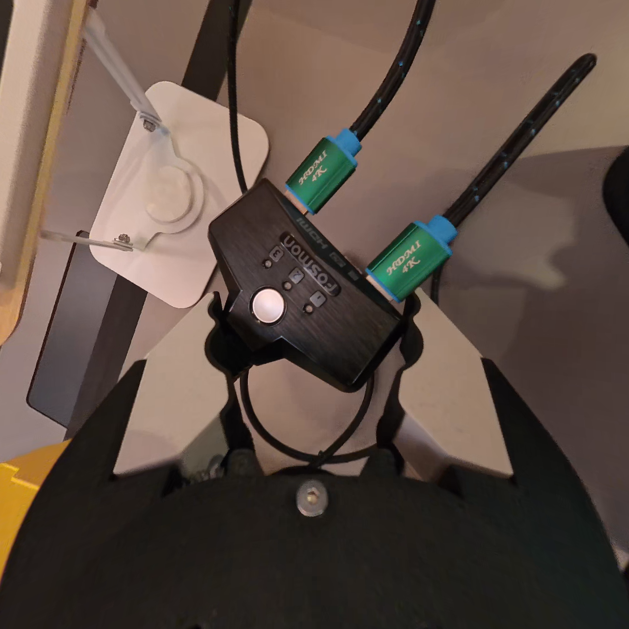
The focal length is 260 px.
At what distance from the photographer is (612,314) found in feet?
0.805

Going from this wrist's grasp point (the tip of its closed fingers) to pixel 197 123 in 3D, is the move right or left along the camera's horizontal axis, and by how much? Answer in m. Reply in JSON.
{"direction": "left", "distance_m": 0.131}

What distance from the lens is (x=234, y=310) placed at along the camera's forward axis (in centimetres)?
11.6

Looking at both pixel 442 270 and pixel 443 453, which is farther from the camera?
pixel 442 270

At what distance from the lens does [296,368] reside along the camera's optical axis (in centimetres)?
29.9

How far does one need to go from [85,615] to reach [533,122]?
0.542ft

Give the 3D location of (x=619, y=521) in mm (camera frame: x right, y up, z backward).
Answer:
(293, -199, -253)

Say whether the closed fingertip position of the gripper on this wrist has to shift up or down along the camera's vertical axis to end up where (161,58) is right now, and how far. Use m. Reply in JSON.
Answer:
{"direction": "up", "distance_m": 0.279}

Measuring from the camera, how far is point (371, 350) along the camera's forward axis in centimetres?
10.4

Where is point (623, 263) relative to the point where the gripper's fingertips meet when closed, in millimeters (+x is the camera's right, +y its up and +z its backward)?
(283, 31, -90)

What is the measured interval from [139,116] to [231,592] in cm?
38.4

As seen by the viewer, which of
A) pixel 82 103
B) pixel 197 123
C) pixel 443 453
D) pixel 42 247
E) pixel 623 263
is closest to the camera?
pixel 443 453

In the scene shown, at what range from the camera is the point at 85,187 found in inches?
12.97

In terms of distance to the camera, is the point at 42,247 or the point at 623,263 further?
the point at 42,247

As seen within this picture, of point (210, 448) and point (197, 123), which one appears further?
point (197, 123)

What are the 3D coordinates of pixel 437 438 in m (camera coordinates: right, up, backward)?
(0.029, -0.029, -0.063)

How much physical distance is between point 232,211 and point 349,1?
0.317 metres

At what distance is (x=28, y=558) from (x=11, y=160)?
7.11 inches

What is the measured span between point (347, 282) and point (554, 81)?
0.319 m

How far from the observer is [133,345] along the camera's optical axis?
0.331 metres

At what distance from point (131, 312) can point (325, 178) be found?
1.066 feet

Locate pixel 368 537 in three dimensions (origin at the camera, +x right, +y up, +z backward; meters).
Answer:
(0.009, -0.037, -0.044)

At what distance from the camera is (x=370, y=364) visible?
106 millimetres

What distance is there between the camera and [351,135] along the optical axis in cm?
10.5

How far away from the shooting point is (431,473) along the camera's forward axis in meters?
0.063

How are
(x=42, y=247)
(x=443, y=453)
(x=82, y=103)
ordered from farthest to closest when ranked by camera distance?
(x=42, y=247) → (x=82, y=103) → (x=443, y=453)

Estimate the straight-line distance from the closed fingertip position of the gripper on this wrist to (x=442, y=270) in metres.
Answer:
0.175
